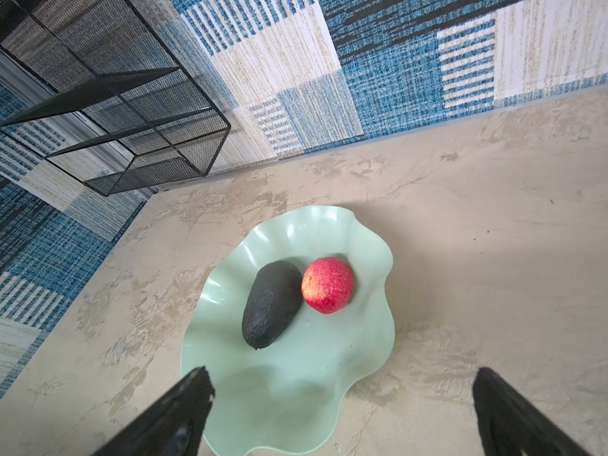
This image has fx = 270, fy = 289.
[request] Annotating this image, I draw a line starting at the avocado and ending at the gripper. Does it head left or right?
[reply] Right
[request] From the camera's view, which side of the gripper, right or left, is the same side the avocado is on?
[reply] Left
